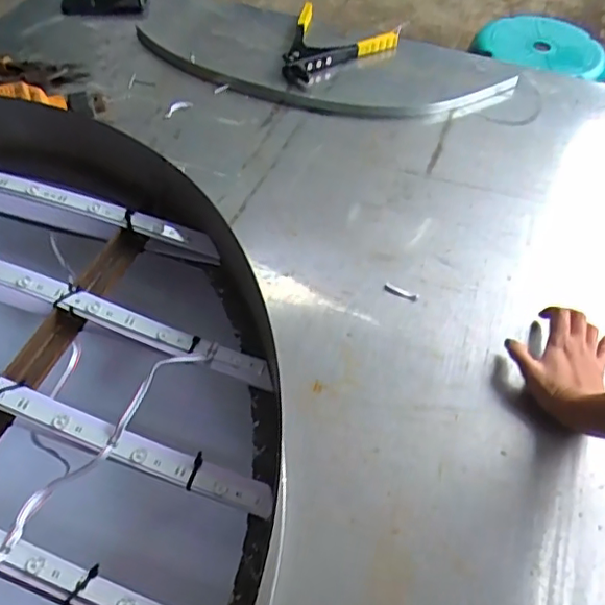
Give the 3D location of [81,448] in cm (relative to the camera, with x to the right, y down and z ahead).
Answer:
(-19.7, 13.0, 53.2)

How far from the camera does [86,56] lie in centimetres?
113.6

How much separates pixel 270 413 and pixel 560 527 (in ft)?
1.006

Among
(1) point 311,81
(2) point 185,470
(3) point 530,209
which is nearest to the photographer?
(2) point 185,470

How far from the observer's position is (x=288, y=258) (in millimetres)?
797

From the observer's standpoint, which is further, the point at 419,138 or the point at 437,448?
the point at 419,138

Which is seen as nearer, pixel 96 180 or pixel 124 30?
pixel 96 180

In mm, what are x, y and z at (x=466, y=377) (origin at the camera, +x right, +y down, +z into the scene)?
(189, 86, 687)

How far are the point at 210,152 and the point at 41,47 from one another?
18.21 inches

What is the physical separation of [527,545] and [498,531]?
0.028 meters

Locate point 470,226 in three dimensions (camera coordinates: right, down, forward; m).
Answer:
(0.237, -0.106, 0.839)

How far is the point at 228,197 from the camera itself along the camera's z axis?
0.868 meters

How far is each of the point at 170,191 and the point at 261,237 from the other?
16.5 cm

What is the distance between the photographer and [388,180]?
897mm

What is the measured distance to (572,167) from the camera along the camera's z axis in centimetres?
110.9

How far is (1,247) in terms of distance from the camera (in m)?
0.804

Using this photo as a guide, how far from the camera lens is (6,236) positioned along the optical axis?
0.774 m

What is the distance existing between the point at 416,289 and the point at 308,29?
2.366 feet

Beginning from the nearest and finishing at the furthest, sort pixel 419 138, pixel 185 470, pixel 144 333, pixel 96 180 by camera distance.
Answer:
1. pixel 185 470
2. pixel 144 333
3. pixel 96 180
4. pixel 419 138

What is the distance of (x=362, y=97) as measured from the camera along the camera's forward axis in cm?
102.0

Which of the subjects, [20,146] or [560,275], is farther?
[560,275]

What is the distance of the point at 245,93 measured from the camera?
42.63 inches

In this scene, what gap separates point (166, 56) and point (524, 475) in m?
0.968
